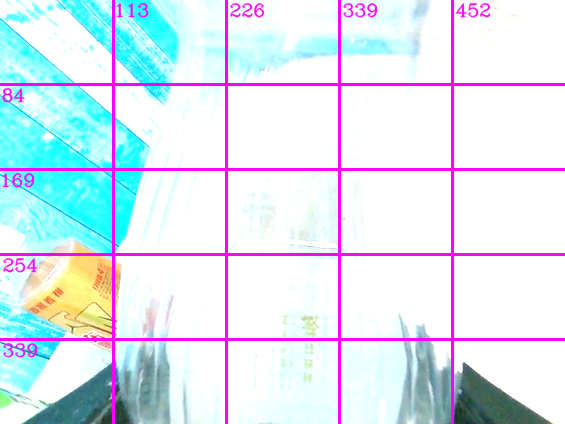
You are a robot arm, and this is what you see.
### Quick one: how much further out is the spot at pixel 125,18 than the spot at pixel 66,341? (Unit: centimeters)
16.4 centimetres.

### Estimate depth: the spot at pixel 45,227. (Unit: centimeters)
51.4 centimetres.

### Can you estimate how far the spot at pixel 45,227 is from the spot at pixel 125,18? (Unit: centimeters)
41.8 centimetres.

